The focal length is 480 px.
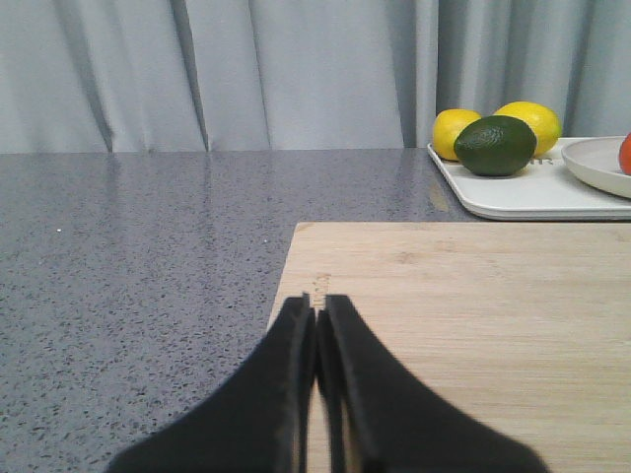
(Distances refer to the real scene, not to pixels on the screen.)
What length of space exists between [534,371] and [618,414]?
0.035 metres

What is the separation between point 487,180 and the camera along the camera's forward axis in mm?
522

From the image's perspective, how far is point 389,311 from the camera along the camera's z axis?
10.37 inches

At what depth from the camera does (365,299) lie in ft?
0.909

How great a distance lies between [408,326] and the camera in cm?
25.1

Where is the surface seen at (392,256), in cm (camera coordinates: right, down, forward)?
(5.2, 2.9, 32.7)

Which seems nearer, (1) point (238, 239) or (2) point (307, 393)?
(2) point (307, 393)

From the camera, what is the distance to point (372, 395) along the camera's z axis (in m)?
0.074

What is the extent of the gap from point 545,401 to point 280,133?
0.537m

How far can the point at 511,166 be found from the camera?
510 millimetres

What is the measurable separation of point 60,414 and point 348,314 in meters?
0.180

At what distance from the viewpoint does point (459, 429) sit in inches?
2.56

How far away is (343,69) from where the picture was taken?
2.120 ft

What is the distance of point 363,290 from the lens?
0.939 ft

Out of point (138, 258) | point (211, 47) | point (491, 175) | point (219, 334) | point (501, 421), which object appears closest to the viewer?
point (501, 421)

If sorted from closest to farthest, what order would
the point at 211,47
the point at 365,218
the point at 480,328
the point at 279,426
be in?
the point at 279,426
the point at 480,328
the point at 365,218
the point at 211,47

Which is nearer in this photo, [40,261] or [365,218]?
[40,261]

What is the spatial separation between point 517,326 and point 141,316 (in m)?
0.215

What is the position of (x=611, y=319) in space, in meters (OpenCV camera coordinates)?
(0.153, 0.055, 0.253)

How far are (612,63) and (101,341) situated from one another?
2.308 ft

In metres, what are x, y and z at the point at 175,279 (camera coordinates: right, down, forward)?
(-0.099, 0.045, 0.339)

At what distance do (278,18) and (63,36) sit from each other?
281 millimetres
